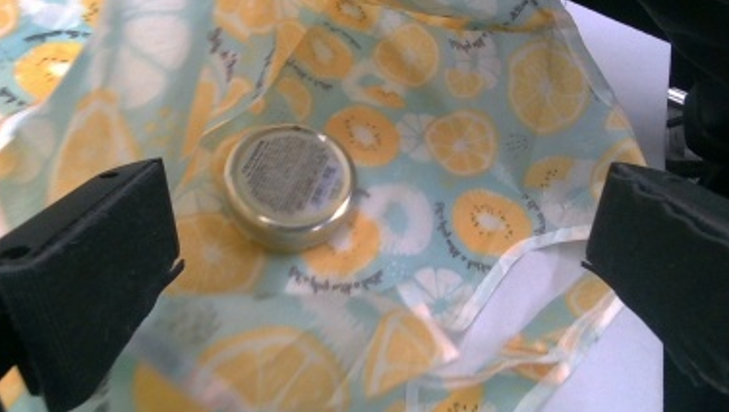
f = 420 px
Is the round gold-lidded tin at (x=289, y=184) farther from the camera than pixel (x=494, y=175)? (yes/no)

No

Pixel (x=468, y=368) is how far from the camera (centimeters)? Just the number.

20.5

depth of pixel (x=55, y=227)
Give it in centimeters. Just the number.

5.7

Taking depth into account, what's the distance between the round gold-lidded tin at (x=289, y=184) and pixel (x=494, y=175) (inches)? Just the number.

5.3

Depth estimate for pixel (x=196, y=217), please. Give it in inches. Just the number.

8.5

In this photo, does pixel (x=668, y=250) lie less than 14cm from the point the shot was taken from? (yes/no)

Yes

